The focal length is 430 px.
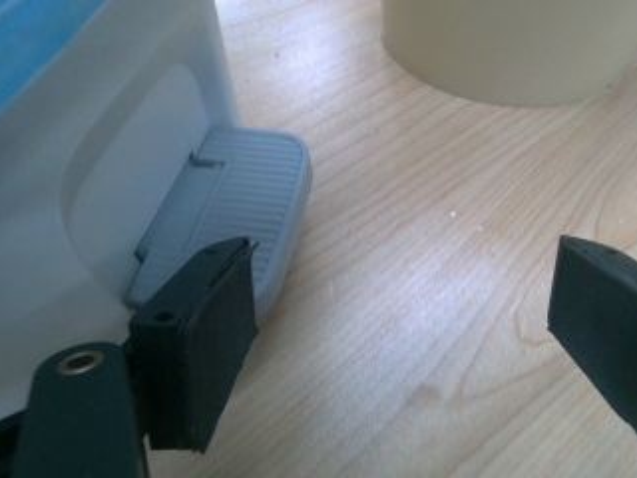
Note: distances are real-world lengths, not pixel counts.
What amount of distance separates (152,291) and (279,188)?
0.05 metres

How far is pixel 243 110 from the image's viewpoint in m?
0.20

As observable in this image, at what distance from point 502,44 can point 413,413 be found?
0.489ft

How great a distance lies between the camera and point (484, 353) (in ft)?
0.43

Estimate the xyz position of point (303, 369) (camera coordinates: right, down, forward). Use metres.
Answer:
(-0.004, 0.040, 0.133)

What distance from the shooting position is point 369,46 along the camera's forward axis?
0.23 m

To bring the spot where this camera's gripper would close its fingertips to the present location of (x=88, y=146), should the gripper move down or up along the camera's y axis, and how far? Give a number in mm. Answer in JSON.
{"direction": "up", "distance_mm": 27}

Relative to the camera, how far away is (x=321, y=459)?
0.390 feet

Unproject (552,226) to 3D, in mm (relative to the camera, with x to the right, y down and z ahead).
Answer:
(89, -5, 157)

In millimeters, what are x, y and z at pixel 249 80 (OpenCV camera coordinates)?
(-33, -78, 217)

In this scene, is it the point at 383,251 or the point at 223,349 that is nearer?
the point at 223,349

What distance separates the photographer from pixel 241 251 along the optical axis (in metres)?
0.09

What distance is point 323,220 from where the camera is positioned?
0.17 metres

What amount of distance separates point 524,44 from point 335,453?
0.554ft

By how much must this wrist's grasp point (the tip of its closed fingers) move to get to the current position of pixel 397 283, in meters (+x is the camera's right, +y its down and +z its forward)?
(0.007, 0.009, 0.037)

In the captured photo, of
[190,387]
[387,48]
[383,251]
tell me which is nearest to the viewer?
[190,387]

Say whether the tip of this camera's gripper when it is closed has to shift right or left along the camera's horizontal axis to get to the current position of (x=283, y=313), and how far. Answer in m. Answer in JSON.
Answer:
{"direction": "left", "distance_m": 0.031}

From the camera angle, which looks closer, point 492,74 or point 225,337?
point 225,337

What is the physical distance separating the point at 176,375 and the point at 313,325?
0.08 metres

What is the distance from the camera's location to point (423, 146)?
18.4 cm

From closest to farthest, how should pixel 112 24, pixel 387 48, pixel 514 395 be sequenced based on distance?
pixel 112 24 < pixel 514 395 < pixel 387 48

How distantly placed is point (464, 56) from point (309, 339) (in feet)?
0.46

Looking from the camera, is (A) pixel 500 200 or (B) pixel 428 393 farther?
(A) pixel 500 200

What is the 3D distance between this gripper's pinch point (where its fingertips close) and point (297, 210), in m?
0.04

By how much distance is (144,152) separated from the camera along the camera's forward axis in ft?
0.40

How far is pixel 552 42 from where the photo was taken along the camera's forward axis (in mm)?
167
